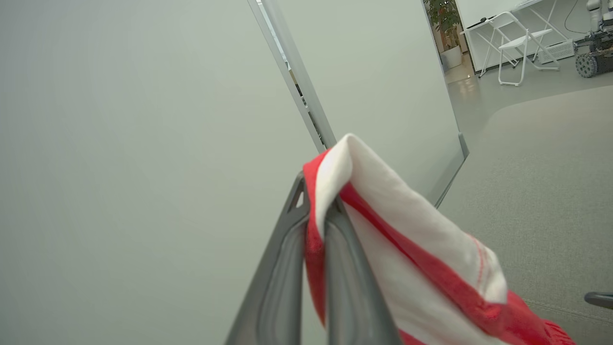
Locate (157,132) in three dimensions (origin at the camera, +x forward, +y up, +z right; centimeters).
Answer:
(43.8, 6.4, -28.4)

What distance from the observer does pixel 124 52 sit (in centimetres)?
41.0

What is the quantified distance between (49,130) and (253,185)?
36.6cm

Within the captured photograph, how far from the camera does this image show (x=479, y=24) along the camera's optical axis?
2848mm

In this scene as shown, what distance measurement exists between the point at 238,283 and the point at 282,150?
33.2cm

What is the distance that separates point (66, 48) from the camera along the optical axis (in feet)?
1.174

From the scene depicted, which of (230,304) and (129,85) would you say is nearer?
(129,85)

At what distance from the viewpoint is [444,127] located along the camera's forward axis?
1.209m

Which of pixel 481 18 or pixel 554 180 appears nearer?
pixel 554 180

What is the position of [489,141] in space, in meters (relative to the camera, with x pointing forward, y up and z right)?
(0.829, 0.088, 0.663)

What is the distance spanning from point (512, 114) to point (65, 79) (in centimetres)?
135.2

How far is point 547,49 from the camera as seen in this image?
2.399 meters

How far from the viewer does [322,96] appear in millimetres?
719

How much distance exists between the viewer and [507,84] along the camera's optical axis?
97.20 inches

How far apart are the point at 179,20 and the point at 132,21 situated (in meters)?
0.087

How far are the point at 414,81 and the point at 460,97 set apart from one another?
2307 millimetres

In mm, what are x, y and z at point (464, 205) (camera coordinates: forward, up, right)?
(604, -106, 416)

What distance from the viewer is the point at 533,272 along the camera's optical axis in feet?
1.275

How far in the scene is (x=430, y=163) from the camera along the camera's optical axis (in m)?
1.090

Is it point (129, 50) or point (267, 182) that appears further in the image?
point (267, 182)

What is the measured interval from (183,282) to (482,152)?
3.112 ft

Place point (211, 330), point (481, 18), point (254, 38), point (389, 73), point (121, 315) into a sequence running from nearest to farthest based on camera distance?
point (121, 315) < point (211, 330) < point (254, 38) < point (389, 73) < point (481, 18)

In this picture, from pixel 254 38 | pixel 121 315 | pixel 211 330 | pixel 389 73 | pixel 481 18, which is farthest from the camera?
pixel 481 18
